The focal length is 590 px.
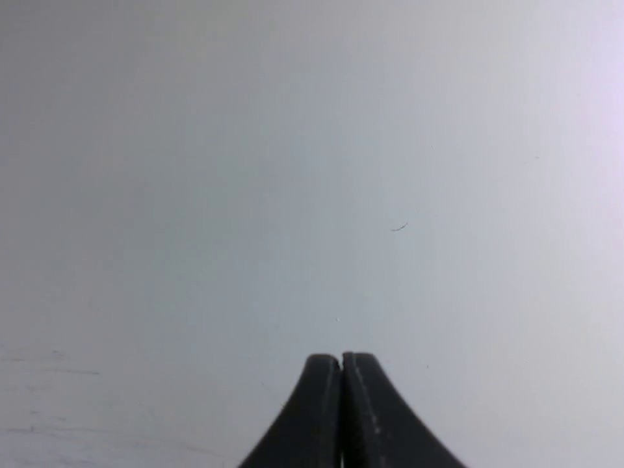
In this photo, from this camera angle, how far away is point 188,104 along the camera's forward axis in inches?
34.30

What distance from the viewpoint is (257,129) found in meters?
0.851

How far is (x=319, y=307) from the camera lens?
850 millimetres

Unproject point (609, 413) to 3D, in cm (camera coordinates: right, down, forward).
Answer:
(37.6, 22.8, 73.9)

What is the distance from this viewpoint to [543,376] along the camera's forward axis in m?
0.761

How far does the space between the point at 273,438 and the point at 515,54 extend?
776 millimetres

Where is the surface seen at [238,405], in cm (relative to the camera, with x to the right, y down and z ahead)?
(-11.2, 26.2, 90.1)

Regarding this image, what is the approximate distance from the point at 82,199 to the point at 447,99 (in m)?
0.564

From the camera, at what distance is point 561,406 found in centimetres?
75.6

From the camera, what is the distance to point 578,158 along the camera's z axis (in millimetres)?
747

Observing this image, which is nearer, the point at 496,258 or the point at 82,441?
the point at 496,258

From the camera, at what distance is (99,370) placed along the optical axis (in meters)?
0.940

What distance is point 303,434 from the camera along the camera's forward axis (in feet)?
0.278

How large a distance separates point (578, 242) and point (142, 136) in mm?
628

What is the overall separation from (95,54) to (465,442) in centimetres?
77.1

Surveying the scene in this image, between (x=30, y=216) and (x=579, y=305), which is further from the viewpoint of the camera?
(x=30, y=216)

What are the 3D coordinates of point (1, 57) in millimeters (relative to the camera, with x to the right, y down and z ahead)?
(-476, -271, 923)

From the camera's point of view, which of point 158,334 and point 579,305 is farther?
point 158,334

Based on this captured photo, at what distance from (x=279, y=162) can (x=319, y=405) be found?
76.7cm

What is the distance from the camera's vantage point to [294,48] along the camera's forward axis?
2.732 ft

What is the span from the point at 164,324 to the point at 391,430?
34.12 inches
